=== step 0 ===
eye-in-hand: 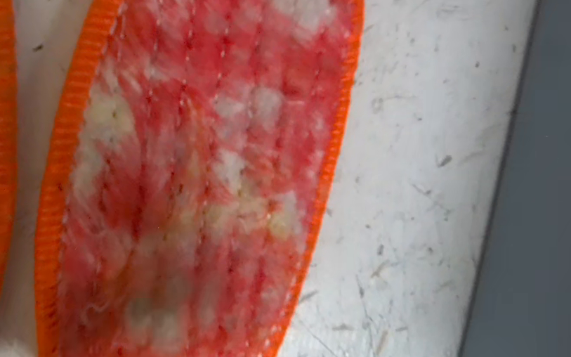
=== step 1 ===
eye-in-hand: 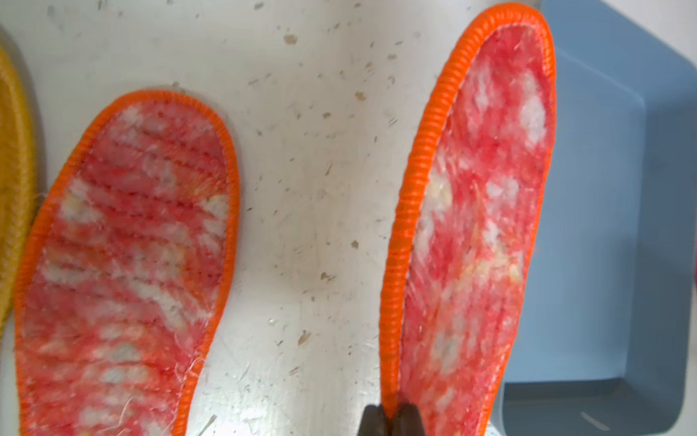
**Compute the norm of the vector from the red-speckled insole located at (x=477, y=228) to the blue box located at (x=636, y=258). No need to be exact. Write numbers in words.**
Ten inches.

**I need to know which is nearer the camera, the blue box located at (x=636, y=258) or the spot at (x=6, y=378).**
The spot at (x=6, y=378).

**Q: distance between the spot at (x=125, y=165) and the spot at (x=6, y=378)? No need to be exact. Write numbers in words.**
Four inches.

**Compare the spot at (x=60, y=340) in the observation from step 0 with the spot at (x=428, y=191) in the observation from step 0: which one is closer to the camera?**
The spot at (x=60, y=340) in the observation from step 0.

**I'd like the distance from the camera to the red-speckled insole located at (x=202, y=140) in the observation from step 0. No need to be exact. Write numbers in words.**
Four inches.

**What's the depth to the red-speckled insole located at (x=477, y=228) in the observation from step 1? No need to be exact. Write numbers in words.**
Four inches.

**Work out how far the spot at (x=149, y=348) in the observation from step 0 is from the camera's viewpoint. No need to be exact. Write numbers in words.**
Four inches.

